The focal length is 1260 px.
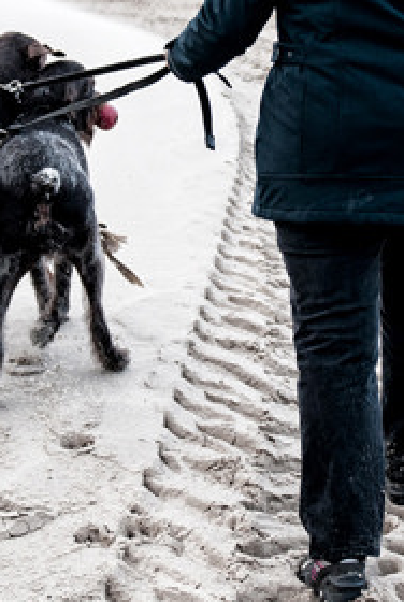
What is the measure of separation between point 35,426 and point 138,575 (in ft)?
3.38

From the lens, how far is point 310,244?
292cm

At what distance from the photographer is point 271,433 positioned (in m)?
3.91

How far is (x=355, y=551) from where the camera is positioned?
300 centimetres

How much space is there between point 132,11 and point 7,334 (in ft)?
32.4

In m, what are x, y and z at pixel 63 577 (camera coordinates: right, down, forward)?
(-0.32, 0.65, 3.10)

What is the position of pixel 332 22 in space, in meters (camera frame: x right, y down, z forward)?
(0.29, -0.63, 2.78)

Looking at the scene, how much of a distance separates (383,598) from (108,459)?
104cm

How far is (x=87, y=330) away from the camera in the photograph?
4.81 m

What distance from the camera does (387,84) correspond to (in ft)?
9.10

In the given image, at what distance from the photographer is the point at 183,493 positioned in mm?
3529

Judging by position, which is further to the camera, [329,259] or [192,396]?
[192,396]

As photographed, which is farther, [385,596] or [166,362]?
[166,362]

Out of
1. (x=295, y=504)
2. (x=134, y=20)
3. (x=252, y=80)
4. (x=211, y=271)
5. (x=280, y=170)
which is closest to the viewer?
(x=280, y=170)

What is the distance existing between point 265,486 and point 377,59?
53.1 inches

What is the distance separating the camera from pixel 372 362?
9.90 feet

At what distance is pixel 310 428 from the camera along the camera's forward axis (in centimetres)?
305

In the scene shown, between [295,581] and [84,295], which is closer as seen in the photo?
[295,581]

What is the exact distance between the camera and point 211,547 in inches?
127

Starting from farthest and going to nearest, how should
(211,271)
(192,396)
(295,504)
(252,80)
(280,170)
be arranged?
(252,80)
(211,271)
(192,396)
(295,504)
(280,170)

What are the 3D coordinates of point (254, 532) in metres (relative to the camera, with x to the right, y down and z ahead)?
(0.14, 0.59, 3.33)

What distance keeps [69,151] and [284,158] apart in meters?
1.63

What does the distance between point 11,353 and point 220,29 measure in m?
2.11
